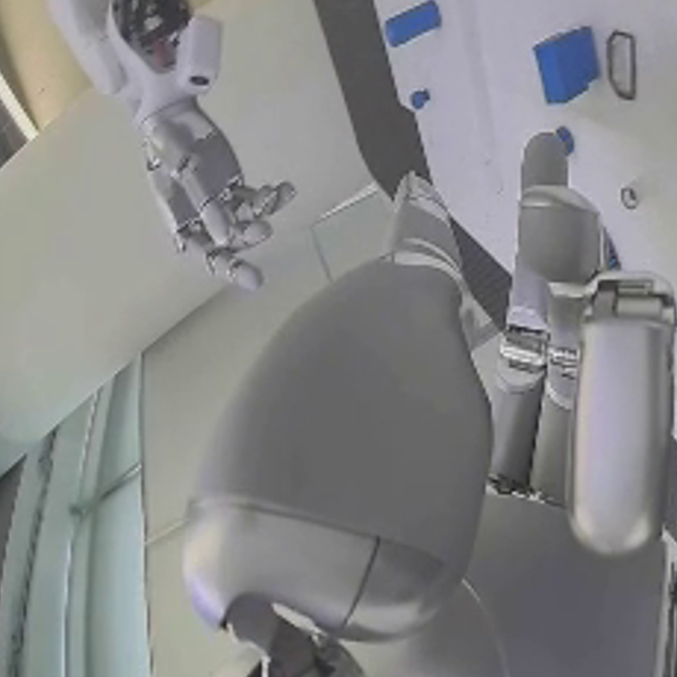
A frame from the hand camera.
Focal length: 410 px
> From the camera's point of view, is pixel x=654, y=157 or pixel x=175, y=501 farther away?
Pixel x=175, y=501
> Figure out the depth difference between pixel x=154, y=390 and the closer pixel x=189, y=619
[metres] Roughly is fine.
Approx. 0.6 metres
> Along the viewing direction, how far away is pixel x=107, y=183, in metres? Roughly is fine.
Approx. 1.3 metres
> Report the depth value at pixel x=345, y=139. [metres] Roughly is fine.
Approx. 1.7 metres
